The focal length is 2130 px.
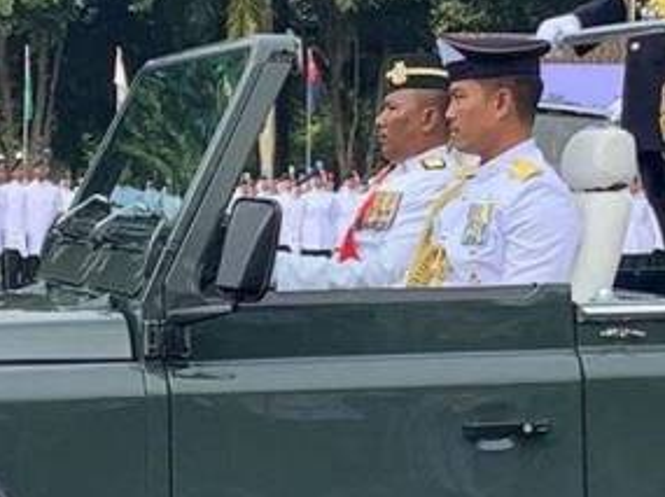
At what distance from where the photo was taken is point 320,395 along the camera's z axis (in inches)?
174

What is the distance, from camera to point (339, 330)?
4.52 metres

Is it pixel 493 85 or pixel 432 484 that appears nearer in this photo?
pixel 432 484

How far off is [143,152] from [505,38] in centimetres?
96

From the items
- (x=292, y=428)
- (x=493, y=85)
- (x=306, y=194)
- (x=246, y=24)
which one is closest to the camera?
(x=292, y=428)

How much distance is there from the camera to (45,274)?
5.39 m

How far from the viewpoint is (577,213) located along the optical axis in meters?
5.07

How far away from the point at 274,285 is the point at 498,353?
508 mm

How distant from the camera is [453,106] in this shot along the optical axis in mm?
5374

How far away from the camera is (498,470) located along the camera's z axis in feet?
14.7

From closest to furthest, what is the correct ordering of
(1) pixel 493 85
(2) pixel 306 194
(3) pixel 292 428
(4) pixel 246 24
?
(3) pixel 292 428, (1) pixel 493 85, (2) pixel 306 194, (4) pixel 246 24

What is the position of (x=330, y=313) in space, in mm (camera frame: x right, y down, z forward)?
(-5, 139, 4533)

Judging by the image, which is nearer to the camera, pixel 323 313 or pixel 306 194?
pixel 323 313

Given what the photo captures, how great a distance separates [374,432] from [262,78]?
81 centimetres

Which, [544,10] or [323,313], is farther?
[544,10]

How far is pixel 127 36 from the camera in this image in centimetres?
4358

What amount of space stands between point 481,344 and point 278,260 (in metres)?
0.54

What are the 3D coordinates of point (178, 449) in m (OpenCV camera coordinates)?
(-0.31, 0.41, 4.36)

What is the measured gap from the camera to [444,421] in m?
4.46

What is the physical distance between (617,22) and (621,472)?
1921mm

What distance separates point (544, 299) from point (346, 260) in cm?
83

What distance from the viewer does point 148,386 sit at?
4389 mm

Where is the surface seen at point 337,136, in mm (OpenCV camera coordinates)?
(95, -2298, 43650)
